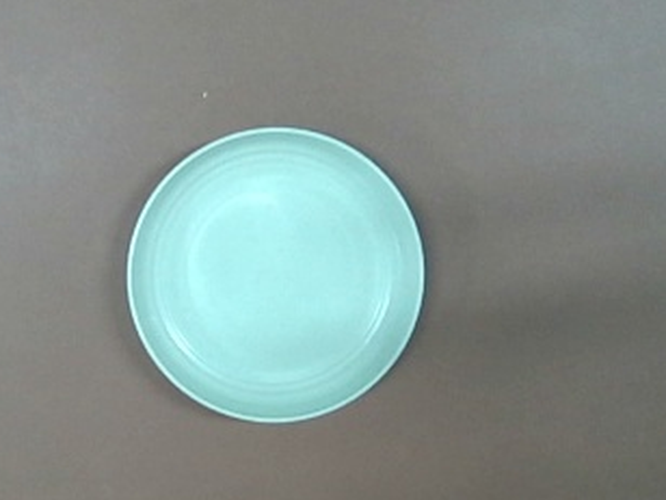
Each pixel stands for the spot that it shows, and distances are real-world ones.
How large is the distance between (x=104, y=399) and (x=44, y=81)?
8.20 inches

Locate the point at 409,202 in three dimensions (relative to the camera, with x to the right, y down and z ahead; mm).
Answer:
(46, -29, 545)

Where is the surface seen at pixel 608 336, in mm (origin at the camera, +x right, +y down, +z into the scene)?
(174, 56, 562)

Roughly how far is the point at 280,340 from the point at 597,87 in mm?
250

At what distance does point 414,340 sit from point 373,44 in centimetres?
18.8

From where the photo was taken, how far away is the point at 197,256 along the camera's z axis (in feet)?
1.742

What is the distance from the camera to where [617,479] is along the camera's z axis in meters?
0.572

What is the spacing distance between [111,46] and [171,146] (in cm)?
7.2

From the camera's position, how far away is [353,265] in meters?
0.541

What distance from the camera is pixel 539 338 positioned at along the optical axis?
559 mm

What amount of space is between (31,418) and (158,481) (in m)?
0.095

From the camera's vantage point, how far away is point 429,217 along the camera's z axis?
1.794 ft

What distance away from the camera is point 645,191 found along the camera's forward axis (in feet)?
1.823

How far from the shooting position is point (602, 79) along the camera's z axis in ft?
1.796

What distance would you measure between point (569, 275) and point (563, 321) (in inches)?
1.15

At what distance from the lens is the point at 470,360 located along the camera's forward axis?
556 millimetres

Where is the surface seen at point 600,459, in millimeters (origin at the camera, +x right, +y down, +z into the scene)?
(173, 138, 569)

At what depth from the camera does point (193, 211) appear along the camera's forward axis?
527 millimetres
